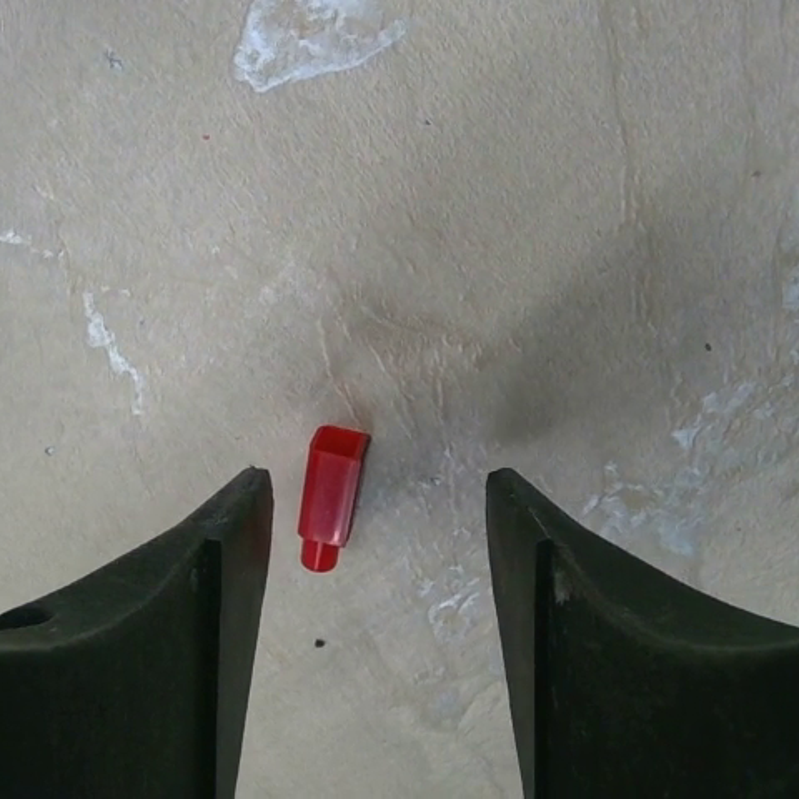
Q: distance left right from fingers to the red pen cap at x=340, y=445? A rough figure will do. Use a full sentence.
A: Measured left/right from the fingertips, the red pen cap at x=340, y=445 sits 9 mm to the left.
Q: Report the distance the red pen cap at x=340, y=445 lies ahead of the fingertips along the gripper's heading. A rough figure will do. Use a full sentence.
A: Along the tool axis, the red pen cap at x=340, y=445 sits beyond the tool tip by 12 mm.
